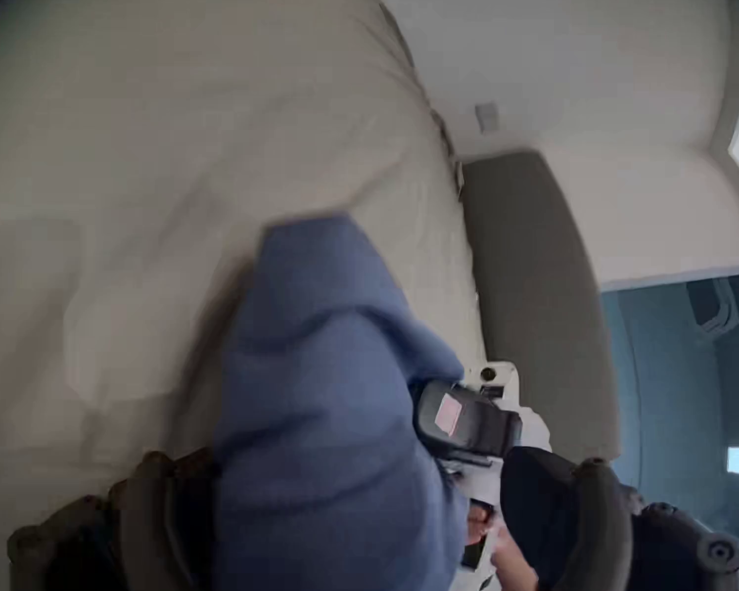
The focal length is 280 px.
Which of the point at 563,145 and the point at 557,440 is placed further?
the point at 563,145

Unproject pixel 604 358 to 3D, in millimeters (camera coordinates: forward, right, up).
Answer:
(732, 813, -201)

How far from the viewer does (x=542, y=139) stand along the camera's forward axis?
1.19 m

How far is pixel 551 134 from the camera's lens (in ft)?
3.75

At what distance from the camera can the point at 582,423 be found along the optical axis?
0.68 m

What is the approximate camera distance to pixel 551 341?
2.766 ft

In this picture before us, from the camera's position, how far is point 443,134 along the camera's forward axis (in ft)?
4.13

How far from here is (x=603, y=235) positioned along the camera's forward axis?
3.211ft

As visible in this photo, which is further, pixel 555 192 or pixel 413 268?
pixel 555 192

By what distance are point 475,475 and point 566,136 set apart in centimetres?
169.5

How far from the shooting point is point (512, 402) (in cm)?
21.4

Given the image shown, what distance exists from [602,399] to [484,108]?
4.433ft

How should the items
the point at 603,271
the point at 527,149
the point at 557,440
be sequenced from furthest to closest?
1. the point at 527,149
2. the point at 603,271
3. the point at 557,440

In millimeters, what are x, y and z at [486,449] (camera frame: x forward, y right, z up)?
(158, 79, -102)

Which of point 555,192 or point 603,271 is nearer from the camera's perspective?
point 603,271

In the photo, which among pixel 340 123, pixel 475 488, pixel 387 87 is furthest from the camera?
pixel 387 87

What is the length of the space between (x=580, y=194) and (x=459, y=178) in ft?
2.12

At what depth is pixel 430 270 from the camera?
0.40 m

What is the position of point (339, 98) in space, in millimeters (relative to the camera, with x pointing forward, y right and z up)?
(222, -29, 184)

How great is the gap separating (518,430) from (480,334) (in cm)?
81.3

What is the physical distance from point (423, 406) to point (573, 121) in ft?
5.48

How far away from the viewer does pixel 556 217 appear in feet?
3.35

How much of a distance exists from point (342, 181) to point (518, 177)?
1.34 metres
